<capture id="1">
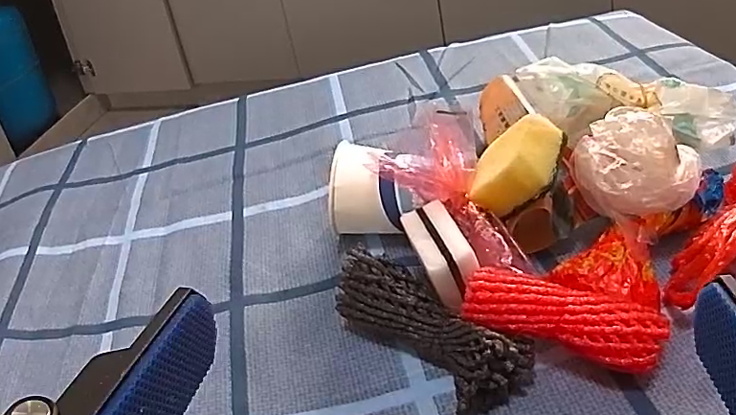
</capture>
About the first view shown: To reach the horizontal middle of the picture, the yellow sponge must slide left.
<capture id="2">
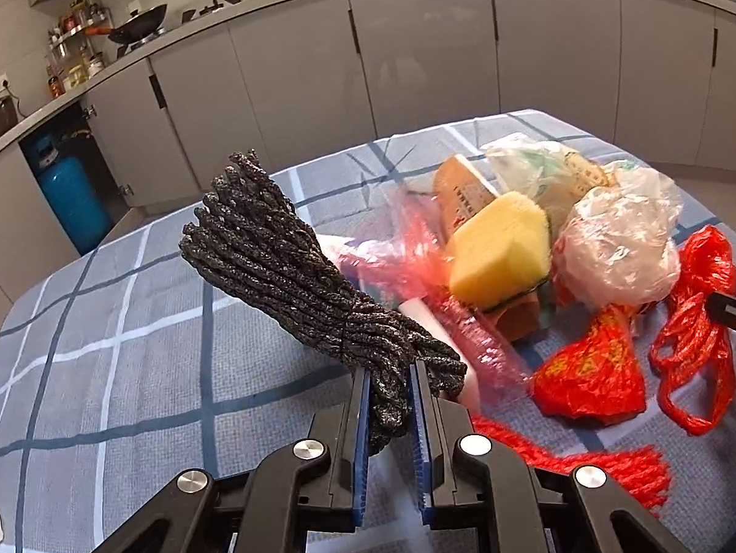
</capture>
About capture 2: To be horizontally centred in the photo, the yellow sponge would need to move left.
